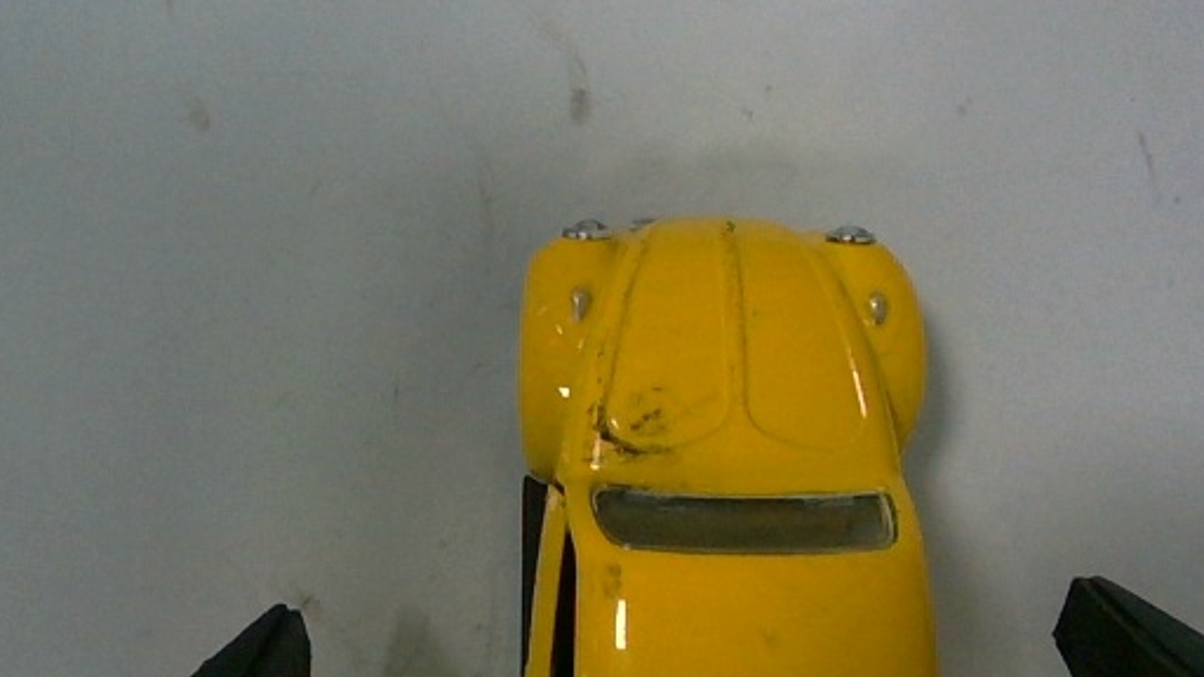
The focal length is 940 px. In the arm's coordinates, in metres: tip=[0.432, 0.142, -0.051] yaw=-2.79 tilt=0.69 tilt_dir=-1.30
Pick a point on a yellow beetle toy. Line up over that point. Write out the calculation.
Yellow beetle toy: pixel (739, 631)
Spot straight below the gripper: (643, 613)
Gap right in the image ≈ 0.007 m
Gap up in the image ≈ -0.001 m
Image right, in the arm's axes = (cos(yaw), sin(yaw)) = (cos(-2.79), sin(-2.79)) = (-0.939, -0.344)
Image up, in the arm's axes = (-sin(yaw), cos(yaw)) = (0.344, -0.939)
Move = gap right · image right + gap up · image up = 0.007 · (-0.939, -0.344) + (-0.001) · (0.344, -0.939) = (-0.007, -0.001) m
Goal = tip + move = (0.432, 0.142) + (-0.007, -0.001) = (0.425, 0.141) m
Distance to move = √((-0.007)² + (-0.001)²) = 0.007 m
Already lined up (within 0.02 m)? 0.007 < 0.02, so yes
